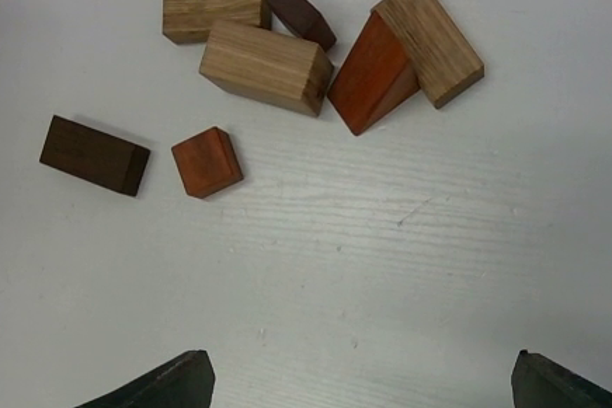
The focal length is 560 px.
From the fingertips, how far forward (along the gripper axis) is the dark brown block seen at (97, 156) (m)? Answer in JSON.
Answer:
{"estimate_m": 0.178}
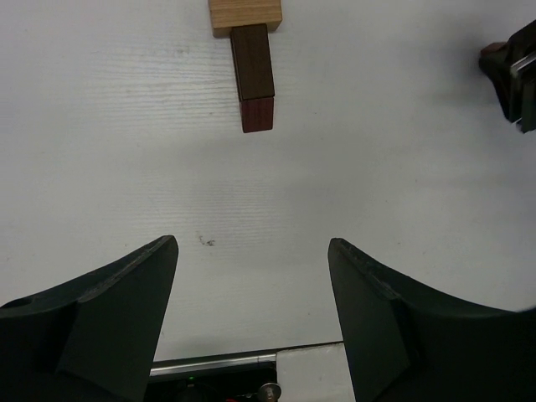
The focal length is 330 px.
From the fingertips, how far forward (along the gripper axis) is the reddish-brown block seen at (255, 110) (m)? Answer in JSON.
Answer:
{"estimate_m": 0.175}
